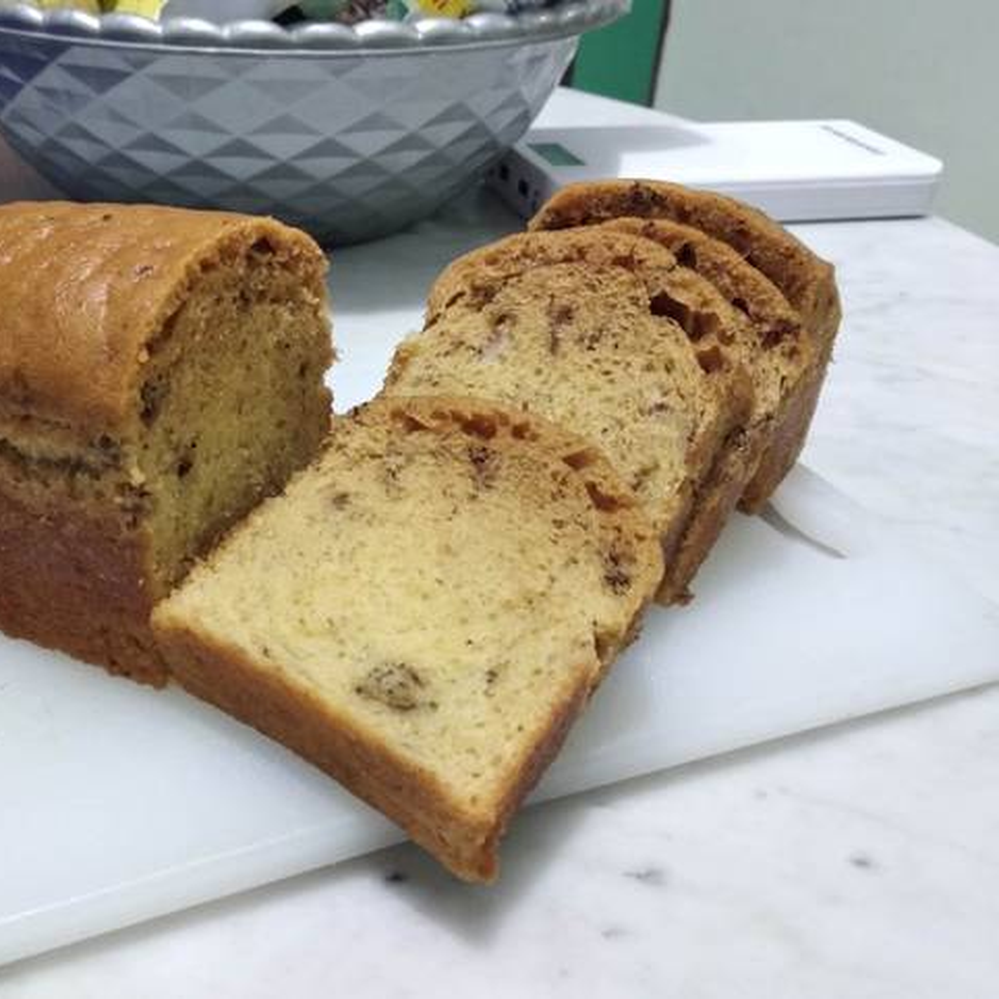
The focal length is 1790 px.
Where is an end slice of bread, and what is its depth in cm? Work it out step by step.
Pixel: (423, 610)
Edge pixels: (233, 714), (626, 494)
Size in pixels = sqrt((626 - 233)**2 + (714 - 494)**2) = 450 px
True size ~ 9.0 cm
Depth = focal length * true size / size in pixels = 1790 * 9.0 / 450 = 35.8 cm
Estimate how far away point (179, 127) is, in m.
0.49
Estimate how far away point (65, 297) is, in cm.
35.6
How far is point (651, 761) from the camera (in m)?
0.35
